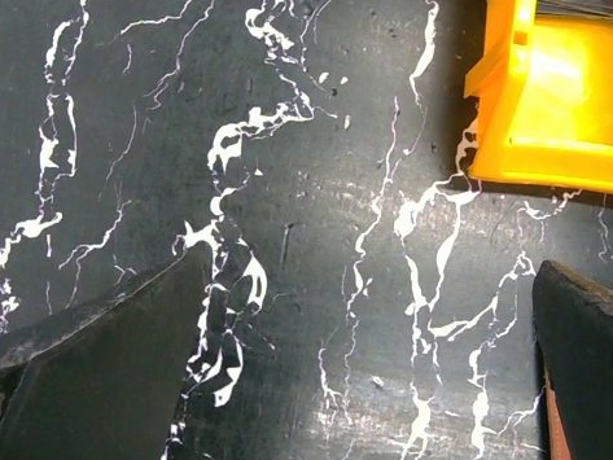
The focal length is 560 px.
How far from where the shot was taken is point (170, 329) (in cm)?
13.3

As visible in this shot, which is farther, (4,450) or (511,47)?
(511,47)

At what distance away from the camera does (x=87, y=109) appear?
1.014 feet

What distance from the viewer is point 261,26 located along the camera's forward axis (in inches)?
12.37

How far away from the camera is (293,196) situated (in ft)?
1.012

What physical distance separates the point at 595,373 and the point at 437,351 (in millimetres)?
204

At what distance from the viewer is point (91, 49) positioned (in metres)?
0.311

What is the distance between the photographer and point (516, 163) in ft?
0.897

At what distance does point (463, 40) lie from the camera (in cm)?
31.7

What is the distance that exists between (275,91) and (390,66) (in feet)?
0.221

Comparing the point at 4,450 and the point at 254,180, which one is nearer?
the point at 4,450

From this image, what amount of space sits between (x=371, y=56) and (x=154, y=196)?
14.2 centimetres

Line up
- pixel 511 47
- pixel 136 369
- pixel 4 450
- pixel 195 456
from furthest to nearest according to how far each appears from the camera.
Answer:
pixel 195 456
pixel 511 47
pixel 136 369
pixel 4 450

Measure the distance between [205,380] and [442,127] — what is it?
0.188 meters

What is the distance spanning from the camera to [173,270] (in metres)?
0.138

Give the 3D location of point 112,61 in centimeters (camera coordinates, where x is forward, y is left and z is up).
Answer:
(31.1, 10.4, 9.1)

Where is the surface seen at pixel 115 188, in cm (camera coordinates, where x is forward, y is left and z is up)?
(30.6, 9.9, 2.2)

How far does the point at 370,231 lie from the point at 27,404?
0.783 ft

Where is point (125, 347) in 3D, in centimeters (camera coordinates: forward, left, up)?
(11.1, 3.4, -2.2)

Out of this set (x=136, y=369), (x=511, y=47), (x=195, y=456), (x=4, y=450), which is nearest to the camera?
(x=4, y=450)

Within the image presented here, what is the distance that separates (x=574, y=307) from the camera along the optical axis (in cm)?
11.5

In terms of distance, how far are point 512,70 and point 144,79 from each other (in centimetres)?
19.3

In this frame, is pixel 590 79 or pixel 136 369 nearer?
pixel 136 369
